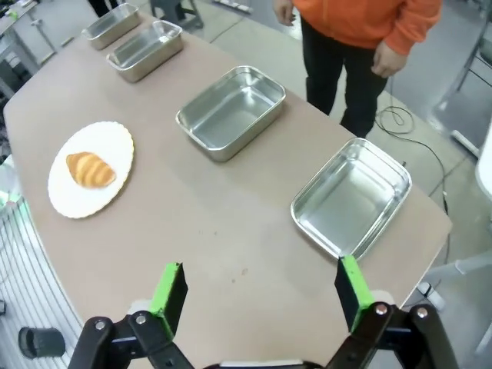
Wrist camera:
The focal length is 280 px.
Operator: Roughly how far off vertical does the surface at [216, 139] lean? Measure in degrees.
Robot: 89
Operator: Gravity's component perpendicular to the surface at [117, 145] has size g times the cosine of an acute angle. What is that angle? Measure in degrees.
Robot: 10
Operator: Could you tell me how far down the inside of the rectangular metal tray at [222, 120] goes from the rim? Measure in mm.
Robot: 51
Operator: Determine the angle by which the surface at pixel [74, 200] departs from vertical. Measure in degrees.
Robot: 79
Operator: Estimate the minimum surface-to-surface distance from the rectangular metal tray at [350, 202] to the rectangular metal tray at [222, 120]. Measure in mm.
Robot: 126
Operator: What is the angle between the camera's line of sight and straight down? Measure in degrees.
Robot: 25
